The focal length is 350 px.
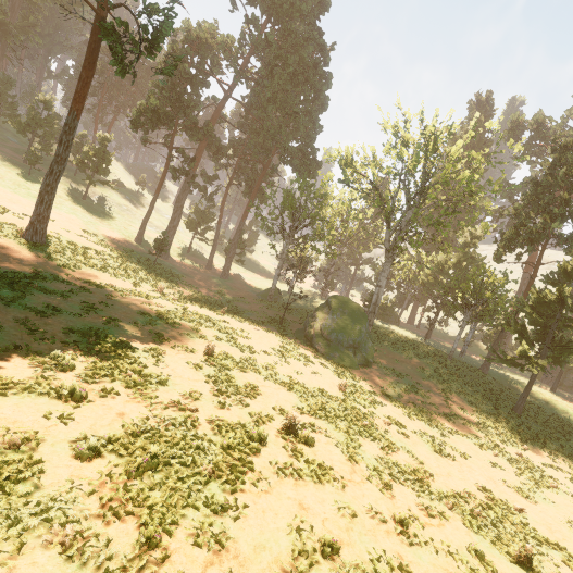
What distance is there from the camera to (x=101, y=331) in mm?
16026

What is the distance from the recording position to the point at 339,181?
3073 cm

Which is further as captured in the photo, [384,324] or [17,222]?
[384,324]

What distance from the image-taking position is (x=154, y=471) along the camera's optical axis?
29.2 ft

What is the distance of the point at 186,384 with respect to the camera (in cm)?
1414

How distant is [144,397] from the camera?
11.9 metres

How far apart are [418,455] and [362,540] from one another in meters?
8.50

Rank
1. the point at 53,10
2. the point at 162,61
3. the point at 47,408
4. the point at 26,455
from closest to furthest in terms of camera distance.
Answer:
the point at 26,455
the point at 47,408
the point at 162,61
the point at 53,10

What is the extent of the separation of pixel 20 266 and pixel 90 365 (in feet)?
41.1

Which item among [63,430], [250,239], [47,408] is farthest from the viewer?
[250,239]

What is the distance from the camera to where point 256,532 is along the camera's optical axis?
8.14 m

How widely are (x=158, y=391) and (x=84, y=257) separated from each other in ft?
64.1

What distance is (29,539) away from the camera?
6299 mm

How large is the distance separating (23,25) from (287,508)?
86.4 m

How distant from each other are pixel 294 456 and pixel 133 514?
5771mm

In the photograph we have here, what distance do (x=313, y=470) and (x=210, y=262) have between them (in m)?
37.5

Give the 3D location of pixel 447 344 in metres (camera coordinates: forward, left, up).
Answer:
(50.58, -24.33, -8.76)

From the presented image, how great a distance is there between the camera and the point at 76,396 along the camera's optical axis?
1055cm

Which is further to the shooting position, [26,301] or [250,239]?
[250,239]

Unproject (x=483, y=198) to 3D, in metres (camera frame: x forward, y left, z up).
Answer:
(56.92, -32.98, 14.59)

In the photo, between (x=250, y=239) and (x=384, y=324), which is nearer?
(x=384, y=324)

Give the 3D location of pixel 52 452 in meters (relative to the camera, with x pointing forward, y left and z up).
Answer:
(8.40, 5.49, -3.95)

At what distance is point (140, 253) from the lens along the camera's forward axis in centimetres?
3740
